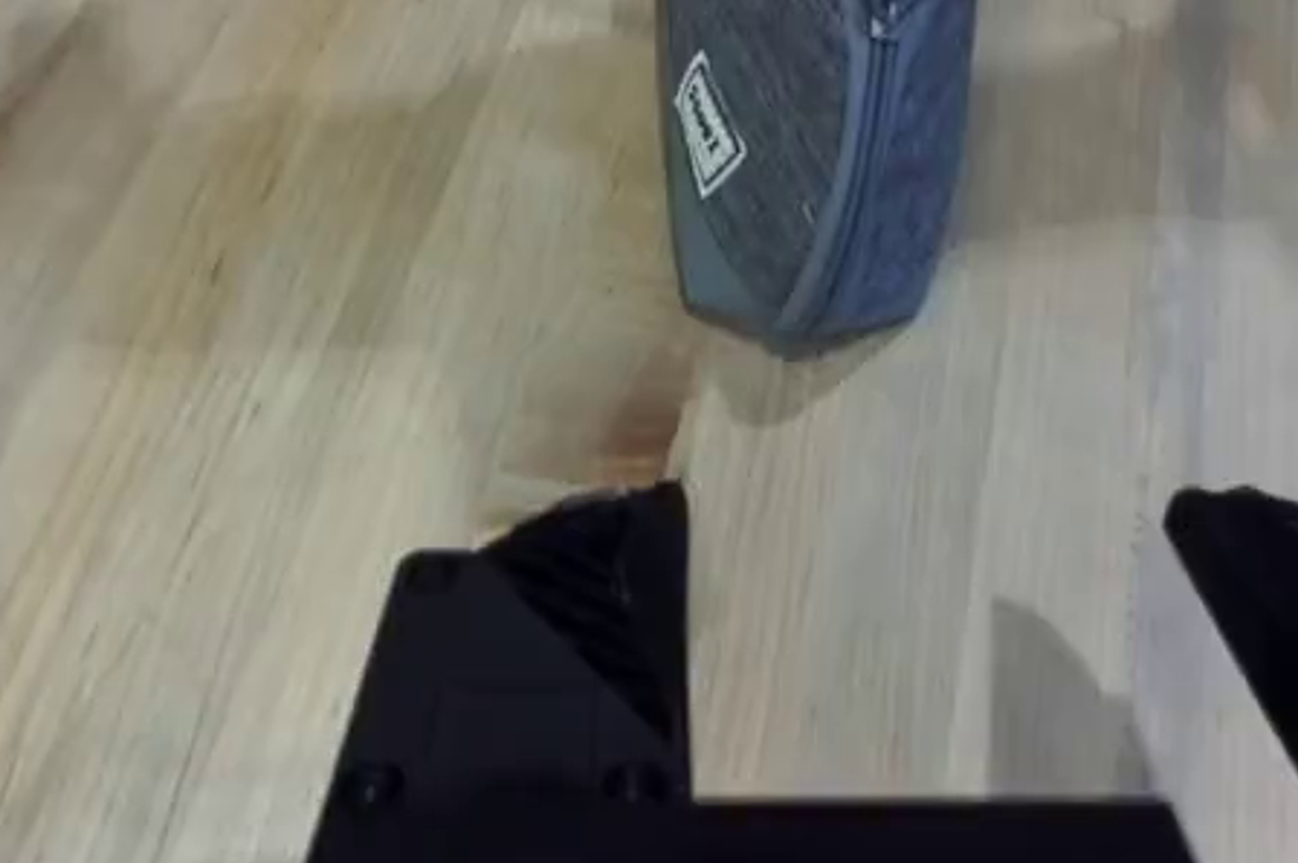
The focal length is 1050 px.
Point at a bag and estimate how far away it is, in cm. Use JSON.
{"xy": [809, 114], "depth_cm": 26.7}
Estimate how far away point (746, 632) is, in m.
0.286
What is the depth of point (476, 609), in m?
0.102
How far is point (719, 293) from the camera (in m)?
0.310
